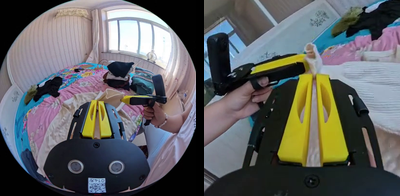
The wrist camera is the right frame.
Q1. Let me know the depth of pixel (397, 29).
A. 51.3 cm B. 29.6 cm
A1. A

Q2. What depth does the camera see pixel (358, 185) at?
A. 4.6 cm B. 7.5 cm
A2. A

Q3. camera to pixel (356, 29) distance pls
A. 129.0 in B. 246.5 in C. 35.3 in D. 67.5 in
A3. C

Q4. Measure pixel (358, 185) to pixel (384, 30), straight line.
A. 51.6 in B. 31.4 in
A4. B

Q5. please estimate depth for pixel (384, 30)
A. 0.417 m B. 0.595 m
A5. B

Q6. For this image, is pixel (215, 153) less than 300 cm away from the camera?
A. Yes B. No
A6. A

